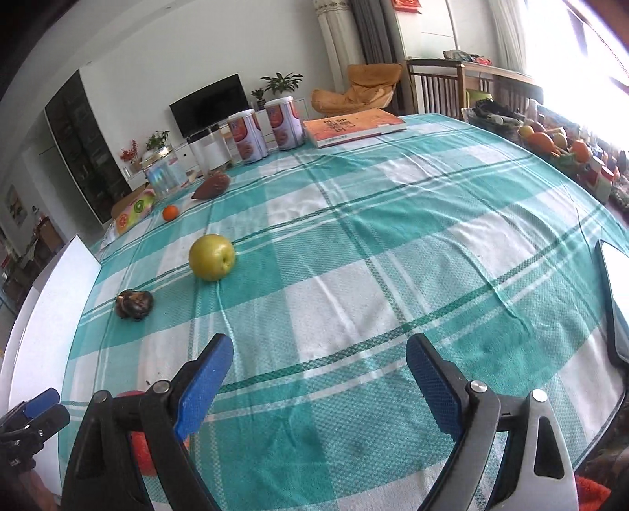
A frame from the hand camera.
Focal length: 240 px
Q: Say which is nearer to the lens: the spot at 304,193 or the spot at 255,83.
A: the spot at 304,193
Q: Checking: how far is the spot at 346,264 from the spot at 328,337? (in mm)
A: 73 mm
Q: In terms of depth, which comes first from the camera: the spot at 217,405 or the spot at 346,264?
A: the spot at 217,405
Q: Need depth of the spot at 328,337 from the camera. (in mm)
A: 173 mm
